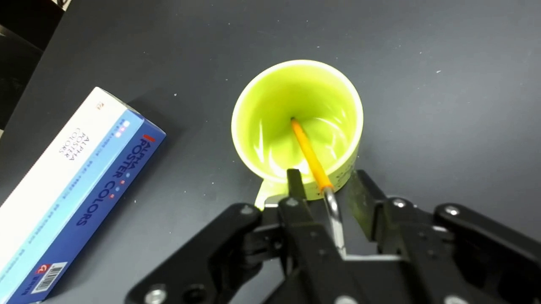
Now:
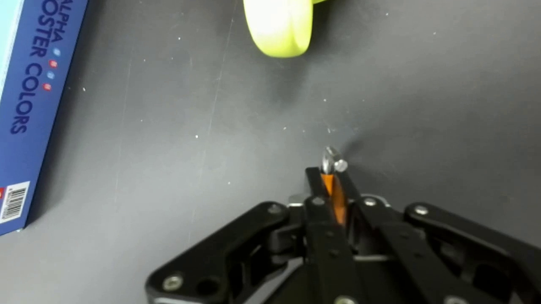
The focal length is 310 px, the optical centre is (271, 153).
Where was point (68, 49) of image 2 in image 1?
[134, 173]
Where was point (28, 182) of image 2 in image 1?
[65, 263]
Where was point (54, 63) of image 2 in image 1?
[123, 181]
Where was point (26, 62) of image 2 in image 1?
[108, 180]
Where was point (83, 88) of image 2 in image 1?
[134, 200]
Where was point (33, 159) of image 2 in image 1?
[78, 245]
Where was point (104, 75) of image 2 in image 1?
[153, 195]
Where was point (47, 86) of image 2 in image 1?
[112, 195]
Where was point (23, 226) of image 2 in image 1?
[42, 299]
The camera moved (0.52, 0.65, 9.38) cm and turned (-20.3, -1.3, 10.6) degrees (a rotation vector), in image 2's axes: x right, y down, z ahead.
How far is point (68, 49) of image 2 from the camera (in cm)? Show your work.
Match in image 1: (134, 173)
Lens distortion: small
Without the rotation = (134, 173) rotated by (20.3, 1.3, -10.6) degrees = (135, 87)
Disparity in x = 135 - 68 = 67 px
Pixels from centre = 135 - 271 = -136 px
Depth = (focal length * move right - pixels from centre * move ahead) / disparity = (310 * 0.52 - (-136) * 9.38) / 67 = (161.2 - (-1275.68)) / 67 = 1436.88 / 67 = 21.4 cm
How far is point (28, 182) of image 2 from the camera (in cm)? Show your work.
Match in image 1: (65, 263)
Lens distortion: small
Without the rotation = (65, 263) rotated by (20.3, 1.3, -10.6) degrees = (102, 180)
Disparity in x = 102 - 28 = 74 px
Pixels from centre = 102 - 271 = -169 px
Depth = (focal length * move right - pixels from centre * move ahead) / disparity = (310 * 0.52 - (-169) * 9.38) / 74 = (161.2 - (-1585.22)) / 74 = 1746.42 / 74 = 23.6 cm
